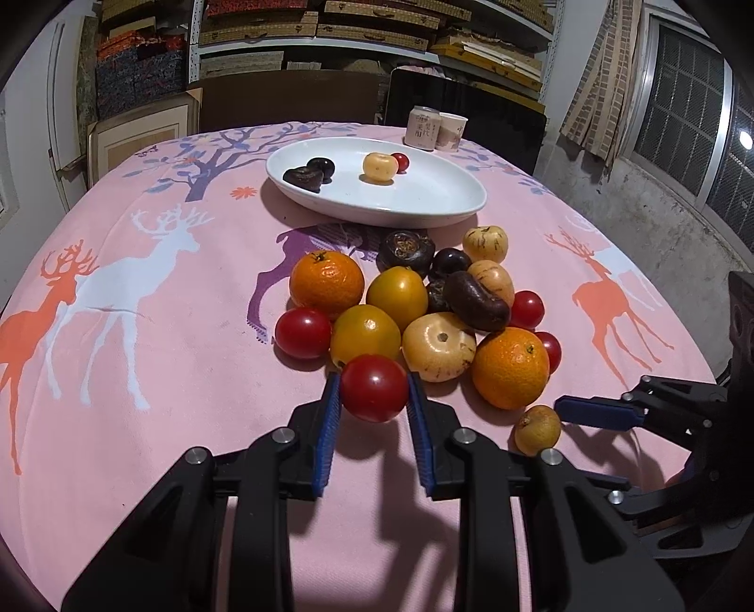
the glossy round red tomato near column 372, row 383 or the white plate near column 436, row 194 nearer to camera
glossy round red tomato
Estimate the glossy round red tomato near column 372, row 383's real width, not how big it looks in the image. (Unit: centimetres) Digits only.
3
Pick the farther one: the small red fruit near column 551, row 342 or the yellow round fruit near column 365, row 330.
small red fruit
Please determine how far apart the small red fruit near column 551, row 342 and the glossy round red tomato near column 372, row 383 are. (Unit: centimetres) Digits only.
13
